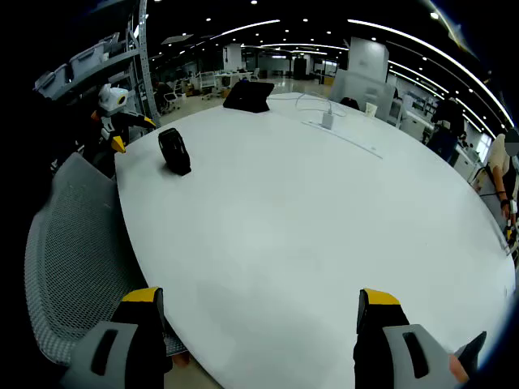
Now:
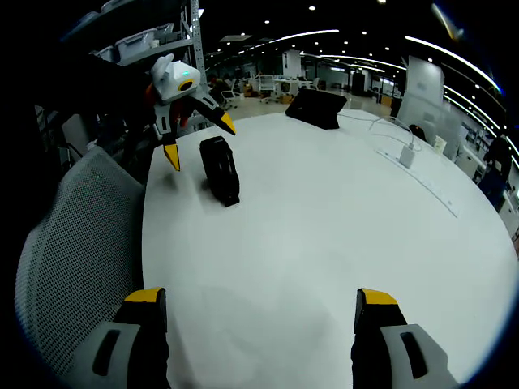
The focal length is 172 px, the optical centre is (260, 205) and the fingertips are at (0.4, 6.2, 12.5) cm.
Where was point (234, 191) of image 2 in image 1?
[186, 163]
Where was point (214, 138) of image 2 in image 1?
[168, 129]
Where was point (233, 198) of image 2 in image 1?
[185, 168]
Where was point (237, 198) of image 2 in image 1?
[189, 168]
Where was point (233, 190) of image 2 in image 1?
[185, 163]
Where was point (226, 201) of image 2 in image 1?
[181, 171]
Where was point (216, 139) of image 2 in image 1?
[170, 130]
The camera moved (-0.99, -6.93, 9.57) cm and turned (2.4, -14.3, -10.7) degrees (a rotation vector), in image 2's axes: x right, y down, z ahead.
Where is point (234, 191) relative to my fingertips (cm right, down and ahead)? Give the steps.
In image 1: (186, 163)
Lens distortion: too large to triangulate
Estimated depth ≈ 25.7 cm
Right of the camera ≈ -4.0 cm
Down from the camera ≈ -2.2 cm
Offset = (right, down, depth) - fingertips = (-4.0, -2.2, 25.7) - (0.4, 6.2, 12.5) = (-4.4, -8.4, 13.2) cm
Is that point where the fingertips would close? no
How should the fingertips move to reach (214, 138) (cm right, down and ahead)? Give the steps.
In image 1: (168, 129)
Lens distortion: too large to triangulate
Estimated depth ≈ 26.2 cm
Right of the camera ≈ -7.6 cm
Down from the camera ≈ -11.2 cm
Offset = (right, down, depth) - fingertips = (-7.6, -11.2, 26.2) - (0.4, 6.2, 12.5) = (-8.0, -17.4, 13.7) cm
Is that point where the fingertips would close? no
